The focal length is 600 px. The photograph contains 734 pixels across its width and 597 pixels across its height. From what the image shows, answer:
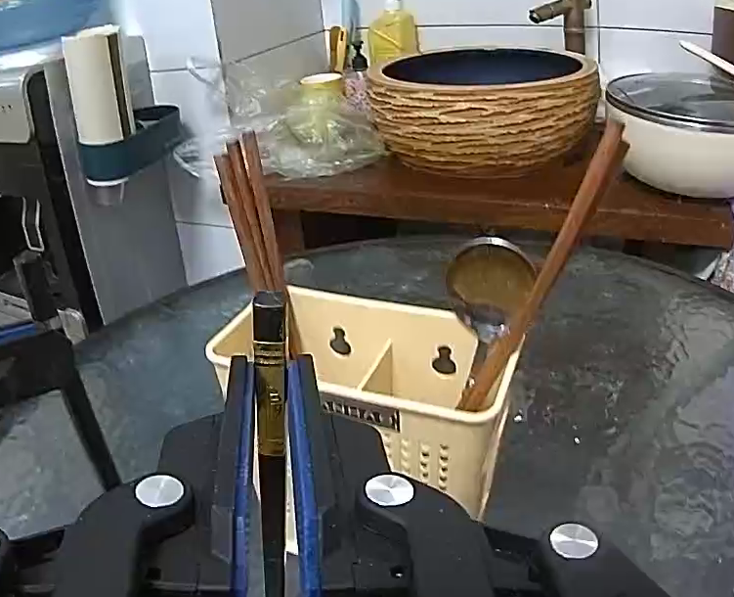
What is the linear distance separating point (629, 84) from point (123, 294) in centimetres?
91.7

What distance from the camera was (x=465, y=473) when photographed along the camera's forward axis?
260mm

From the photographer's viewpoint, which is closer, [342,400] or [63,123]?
[342,400]

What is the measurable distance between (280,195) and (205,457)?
2.840 ft

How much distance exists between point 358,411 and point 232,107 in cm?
80.9

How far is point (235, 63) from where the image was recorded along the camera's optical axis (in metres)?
0.945

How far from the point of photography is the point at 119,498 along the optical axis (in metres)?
0.077

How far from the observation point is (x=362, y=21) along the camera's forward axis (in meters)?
1.182

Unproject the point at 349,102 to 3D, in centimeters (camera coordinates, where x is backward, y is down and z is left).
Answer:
(-109.6, -36.7, 2.8)

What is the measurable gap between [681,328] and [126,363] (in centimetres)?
53.1

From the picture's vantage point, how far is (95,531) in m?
0.070

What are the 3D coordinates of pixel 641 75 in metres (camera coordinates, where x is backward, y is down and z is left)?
(-0.844, -0.332, -0.451)

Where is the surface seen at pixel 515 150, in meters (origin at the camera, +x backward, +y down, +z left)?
(-0.817, -0.202, -0.214)

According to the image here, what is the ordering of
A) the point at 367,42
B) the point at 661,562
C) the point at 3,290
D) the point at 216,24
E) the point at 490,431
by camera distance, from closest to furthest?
the point at 490,431 → the point at 661,562 → the point at 216,24 → the point at 3,290 → the point at 367,42

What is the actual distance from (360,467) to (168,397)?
443 millimetres

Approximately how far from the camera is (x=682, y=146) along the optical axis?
68.4 centimetres

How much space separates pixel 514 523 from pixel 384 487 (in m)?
0.321

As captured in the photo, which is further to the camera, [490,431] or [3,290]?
[3,290]

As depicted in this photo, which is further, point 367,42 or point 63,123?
point 367,42

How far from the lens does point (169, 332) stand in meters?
0.587

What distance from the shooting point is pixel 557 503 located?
0.378m

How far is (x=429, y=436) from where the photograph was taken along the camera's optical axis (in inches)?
9.97

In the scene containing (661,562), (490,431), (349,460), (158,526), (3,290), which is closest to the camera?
(158,526)
